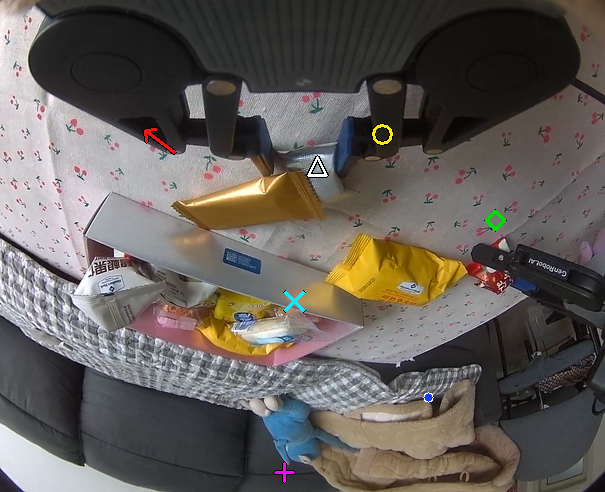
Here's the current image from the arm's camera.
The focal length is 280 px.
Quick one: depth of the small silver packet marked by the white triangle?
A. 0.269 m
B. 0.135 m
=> B
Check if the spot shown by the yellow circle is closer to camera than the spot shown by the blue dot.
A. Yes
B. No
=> A
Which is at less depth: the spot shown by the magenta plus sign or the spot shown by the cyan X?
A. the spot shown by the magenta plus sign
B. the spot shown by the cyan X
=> B
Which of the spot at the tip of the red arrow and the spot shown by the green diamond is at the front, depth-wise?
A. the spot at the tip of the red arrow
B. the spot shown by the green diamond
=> A
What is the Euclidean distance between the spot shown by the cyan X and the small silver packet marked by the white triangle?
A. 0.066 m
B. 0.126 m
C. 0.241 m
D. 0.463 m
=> B
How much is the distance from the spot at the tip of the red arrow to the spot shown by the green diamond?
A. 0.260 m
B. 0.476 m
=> A
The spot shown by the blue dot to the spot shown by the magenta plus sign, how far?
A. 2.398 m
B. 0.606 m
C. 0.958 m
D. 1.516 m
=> B
